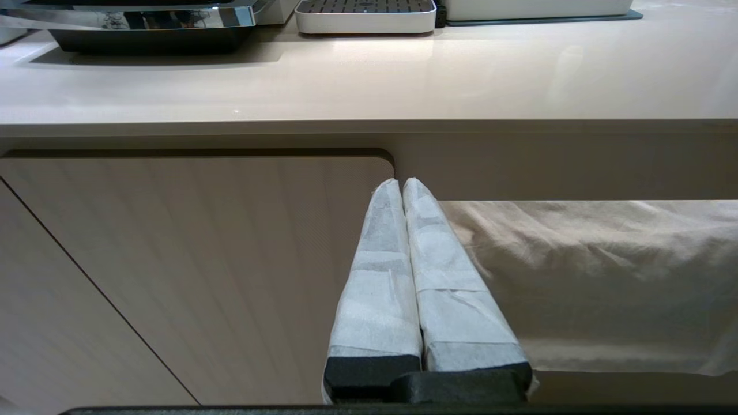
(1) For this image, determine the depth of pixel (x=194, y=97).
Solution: around 0.376 m
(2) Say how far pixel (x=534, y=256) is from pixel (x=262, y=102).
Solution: around 0.526 m
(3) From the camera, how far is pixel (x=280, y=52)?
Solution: around 0.466 m
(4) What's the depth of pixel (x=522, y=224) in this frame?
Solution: around 0.671 m
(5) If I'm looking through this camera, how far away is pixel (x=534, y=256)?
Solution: around 0.658 m
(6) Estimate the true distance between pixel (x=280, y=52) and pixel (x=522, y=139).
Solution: around 0.310 m
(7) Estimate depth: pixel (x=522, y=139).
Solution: around 0.352 m
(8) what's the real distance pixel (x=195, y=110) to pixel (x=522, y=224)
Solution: around 0.555 m
